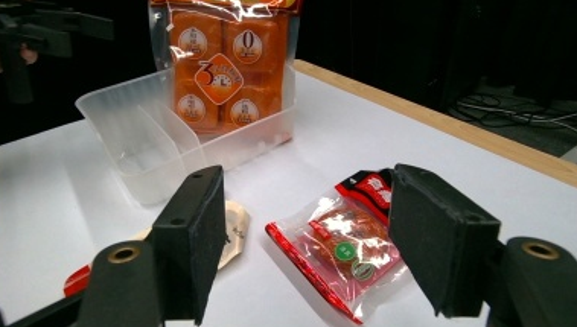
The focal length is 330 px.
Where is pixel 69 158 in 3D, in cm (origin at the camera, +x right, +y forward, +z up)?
(-29.9, 44.1, 0.6)

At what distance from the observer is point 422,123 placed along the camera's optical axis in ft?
1.51

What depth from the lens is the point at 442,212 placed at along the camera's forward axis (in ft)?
0.25

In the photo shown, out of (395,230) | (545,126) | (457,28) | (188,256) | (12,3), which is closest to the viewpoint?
(188,256)

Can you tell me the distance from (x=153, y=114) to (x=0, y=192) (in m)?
0.20

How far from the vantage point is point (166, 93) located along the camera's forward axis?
1.428 feet

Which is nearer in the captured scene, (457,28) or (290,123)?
(290,123)

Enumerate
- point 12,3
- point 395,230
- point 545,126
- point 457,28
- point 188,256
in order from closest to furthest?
1. point 188,256
2. point 395,230
3. point 12,3
4. point 457,28
5. point 545,126

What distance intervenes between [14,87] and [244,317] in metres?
0.38

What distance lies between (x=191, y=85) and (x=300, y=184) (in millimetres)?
186

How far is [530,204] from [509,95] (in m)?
2.02

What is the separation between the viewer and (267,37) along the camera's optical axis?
1.276 feet

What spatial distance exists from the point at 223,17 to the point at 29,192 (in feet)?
1.03

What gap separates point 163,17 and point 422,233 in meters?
0.41

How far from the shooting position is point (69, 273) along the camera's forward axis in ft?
0.95

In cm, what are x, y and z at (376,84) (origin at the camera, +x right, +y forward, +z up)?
(45.2, 171.5, 40.7)

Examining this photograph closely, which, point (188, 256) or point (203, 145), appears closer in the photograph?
point (188, 256)

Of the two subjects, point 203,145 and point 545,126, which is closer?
point 203,145

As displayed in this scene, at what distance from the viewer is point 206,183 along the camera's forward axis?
0.293 feet

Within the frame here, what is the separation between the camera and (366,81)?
169.8 cm

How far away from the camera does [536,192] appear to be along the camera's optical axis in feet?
1.11

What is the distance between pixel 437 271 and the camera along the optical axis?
0.252ft

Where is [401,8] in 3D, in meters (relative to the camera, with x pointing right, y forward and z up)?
(0.507, 1.505, 0.701)
